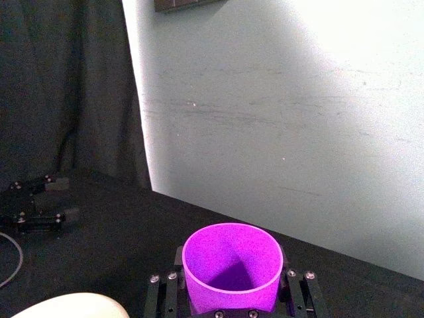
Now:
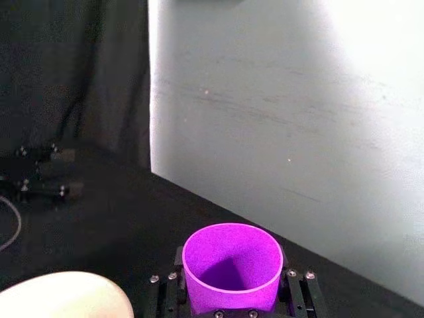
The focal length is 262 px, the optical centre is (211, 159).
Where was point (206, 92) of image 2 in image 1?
[194, 105]
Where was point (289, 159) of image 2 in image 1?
[283, 158]
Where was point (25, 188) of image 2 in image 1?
[22, 220]
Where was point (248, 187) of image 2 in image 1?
[249, 191]
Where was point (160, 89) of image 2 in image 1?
[149, 108]
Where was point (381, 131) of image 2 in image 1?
[368, 117]
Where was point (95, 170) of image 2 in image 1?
[93, 195]
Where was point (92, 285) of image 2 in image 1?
[91, 304]
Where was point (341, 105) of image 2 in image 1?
[325, 97]
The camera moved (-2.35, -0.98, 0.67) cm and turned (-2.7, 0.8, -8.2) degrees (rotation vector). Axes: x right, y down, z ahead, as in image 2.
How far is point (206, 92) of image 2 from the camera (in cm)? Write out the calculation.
Same point in image 1: (194, 105)
Lens distortion: small
Without the rotation = (194, 105) rotated by (2.7, -0.8, 8.2) degrees = (199, 90)
Parallax in x = 199 − 206 = -7 px, too small to triangulate
Estimated depth ≈ 86.2 cm
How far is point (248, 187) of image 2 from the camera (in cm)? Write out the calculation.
Same point in image 1: (249, 191)
Lens distortion: small
Without the rotation = (249, 191) rotated by (2.7, -0.8, 8.2) degrees = (241, 183)
Parallax in x = 241 − 248 = -7 px, too small to triangulate
Estimated depth ≈ 84.7 cm
